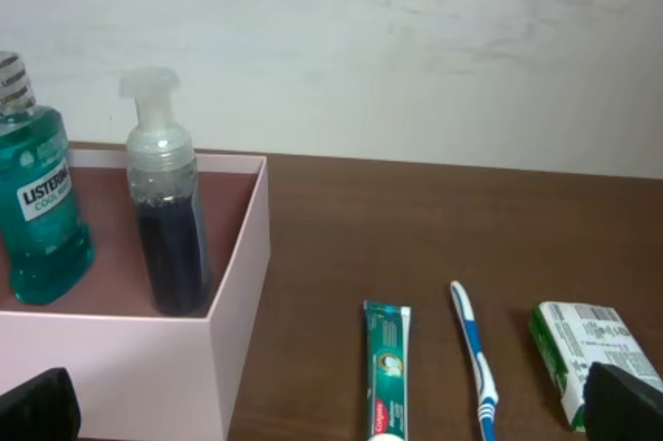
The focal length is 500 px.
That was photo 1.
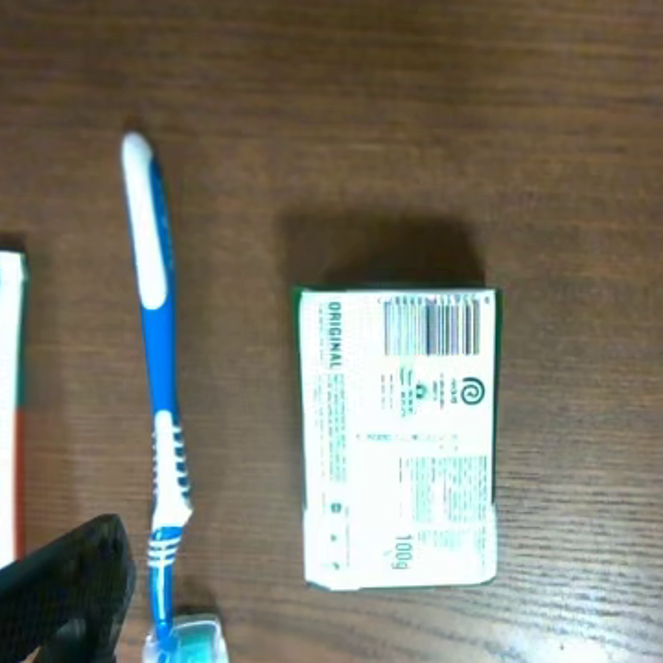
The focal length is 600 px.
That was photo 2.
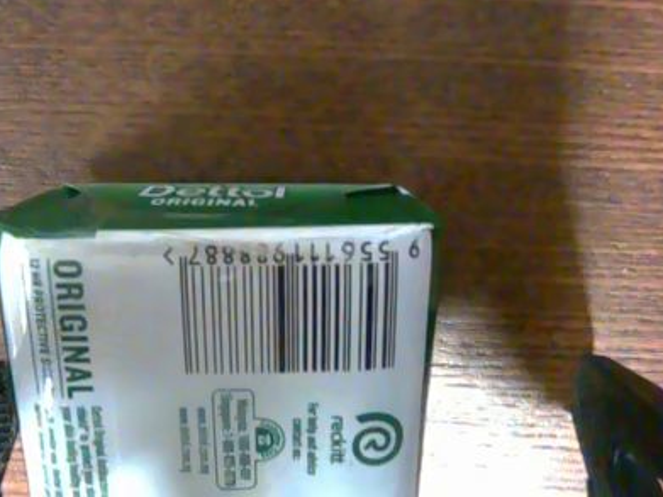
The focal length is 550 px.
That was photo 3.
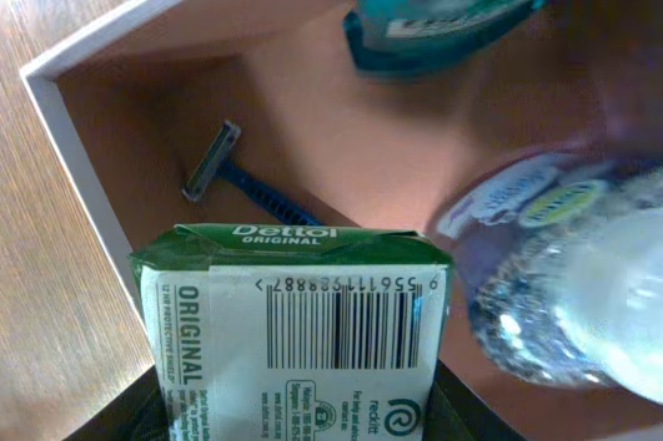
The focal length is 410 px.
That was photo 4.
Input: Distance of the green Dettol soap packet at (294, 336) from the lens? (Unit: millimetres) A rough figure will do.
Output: 67
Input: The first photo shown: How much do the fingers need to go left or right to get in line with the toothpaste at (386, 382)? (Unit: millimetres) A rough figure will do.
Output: right: 39
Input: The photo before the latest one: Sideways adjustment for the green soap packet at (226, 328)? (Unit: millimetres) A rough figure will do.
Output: left: 6
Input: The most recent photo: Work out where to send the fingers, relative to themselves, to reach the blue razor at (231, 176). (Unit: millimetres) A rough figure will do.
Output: left: 28, up: 4, forward: 134
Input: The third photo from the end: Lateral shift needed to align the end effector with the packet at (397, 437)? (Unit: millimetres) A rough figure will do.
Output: left: 6
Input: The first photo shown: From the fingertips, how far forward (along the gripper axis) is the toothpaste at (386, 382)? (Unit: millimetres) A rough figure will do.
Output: 153
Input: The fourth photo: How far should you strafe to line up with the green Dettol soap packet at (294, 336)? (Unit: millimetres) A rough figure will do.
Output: right: 2
